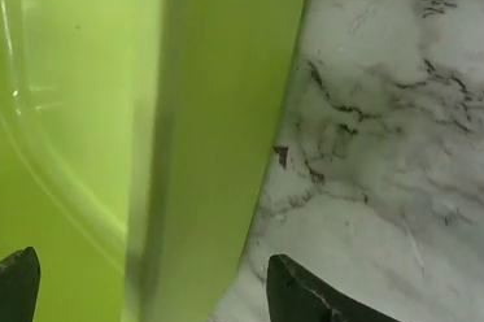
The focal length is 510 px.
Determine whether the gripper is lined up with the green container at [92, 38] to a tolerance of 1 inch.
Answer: nope
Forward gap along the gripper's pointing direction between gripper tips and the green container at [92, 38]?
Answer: 16.4 centimeters
